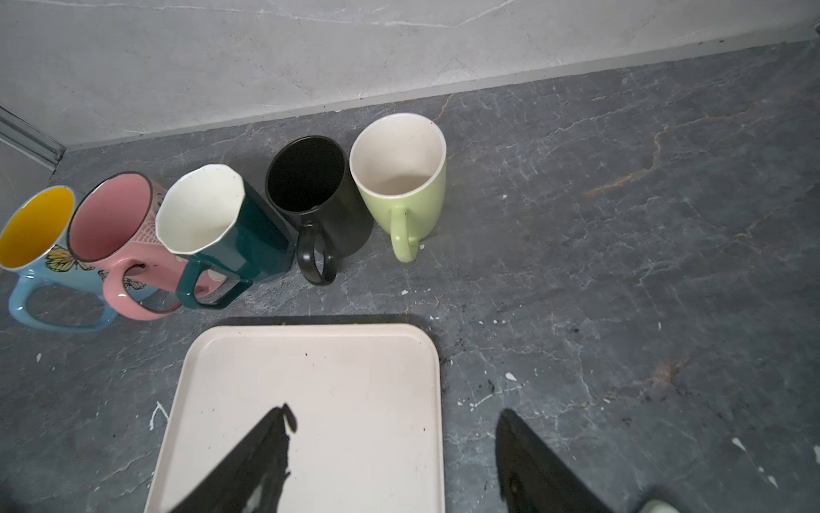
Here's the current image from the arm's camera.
<question>Which is nearer the gripper: the tray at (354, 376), or the green mug at (200, 227)?</question>
<answer>The tray.</answer>
